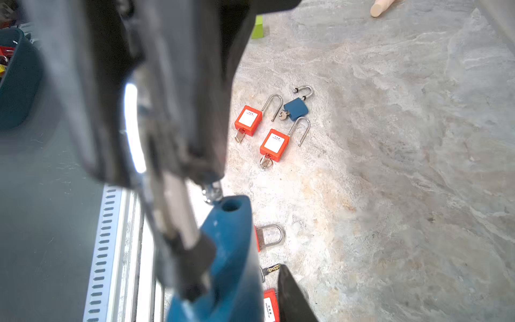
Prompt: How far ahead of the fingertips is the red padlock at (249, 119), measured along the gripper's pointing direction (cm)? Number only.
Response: 29.7

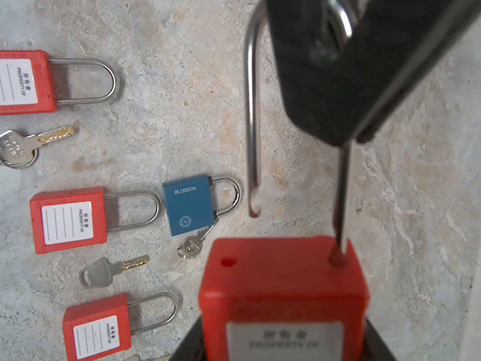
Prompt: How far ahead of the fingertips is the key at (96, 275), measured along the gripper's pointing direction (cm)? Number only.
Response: 12.5

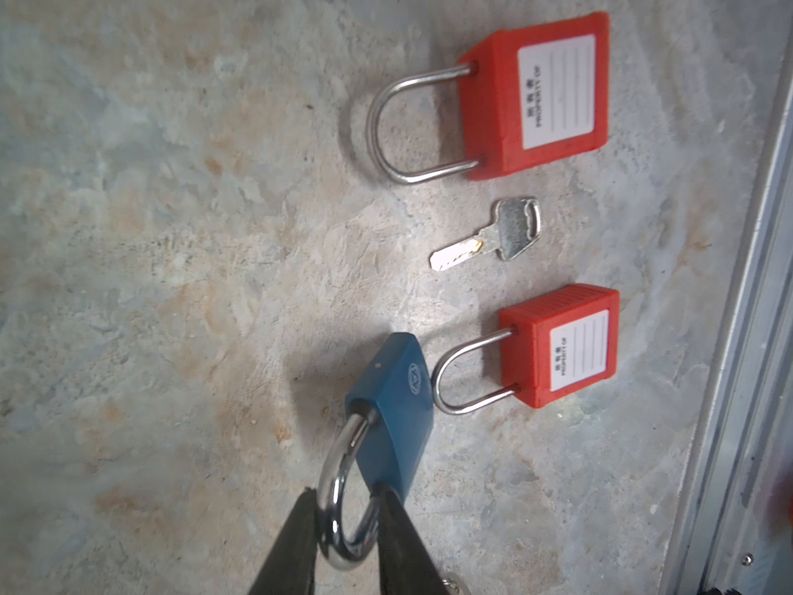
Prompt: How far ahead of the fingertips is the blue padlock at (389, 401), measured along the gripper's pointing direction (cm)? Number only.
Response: 1.9

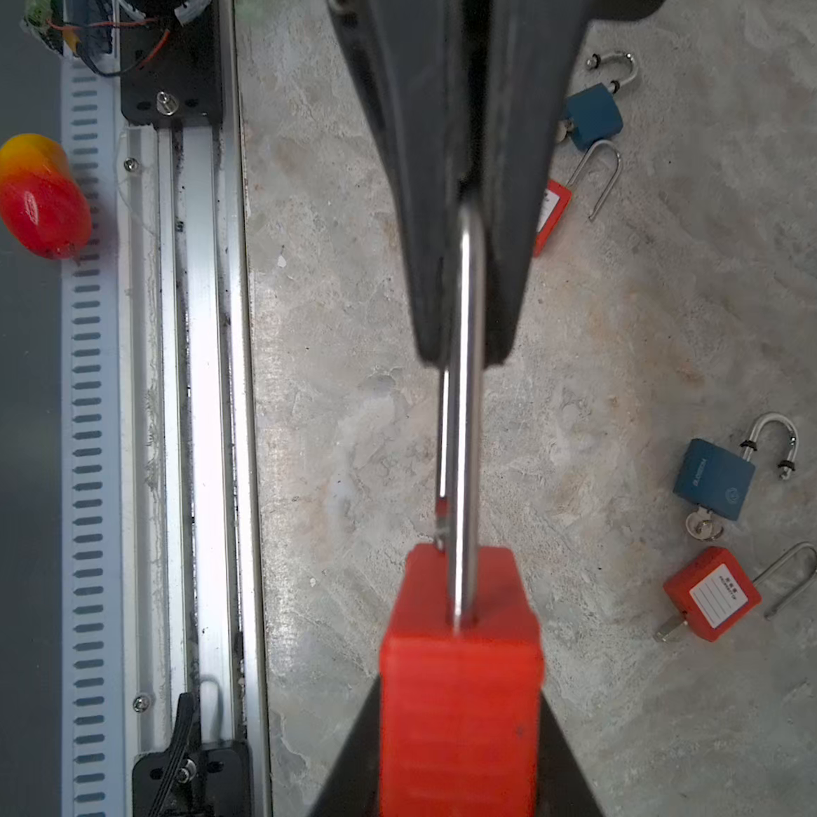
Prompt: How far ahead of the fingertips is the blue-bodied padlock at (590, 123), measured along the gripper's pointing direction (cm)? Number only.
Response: 34.8

